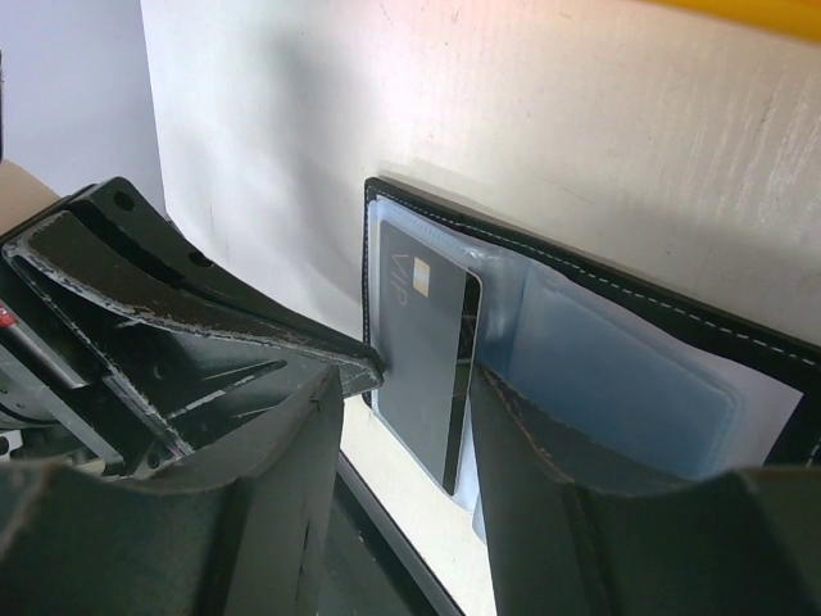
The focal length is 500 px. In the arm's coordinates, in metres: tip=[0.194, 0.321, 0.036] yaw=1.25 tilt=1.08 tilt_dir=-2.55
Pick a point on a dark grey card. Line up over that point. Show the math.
Dark grey card: at (429, 295)
Where the gripper would land: (454, 360)
Error right in the image ≈ -0.012 m
Error up in the image ≈ 0.018 m
Image right, in the arm's axes = (cos(yaw), sin(yaw)) = (cos(1.25), sin(1.25)) = (0.315, 0.949)
Image up, in the arm's axes = (-sin(yaw), cos(yaw)) = (-0.949, 0.315)
Move = error right × image right + error up × image up = -0.012 × (0.315, 0.949) + 0.018 × (-0.949, 0.315) = (-0.021, -0.006) m
New position = tip + move = (0.194, 0.321) + (-0.021, -0.006) = (0.173, 0.315) m
Distance to move = √((-0.021)² + (-0.006)²) = 0.022 m
Lined up already (within 0.02 m)? 0.022 ≥ 0.02, so no
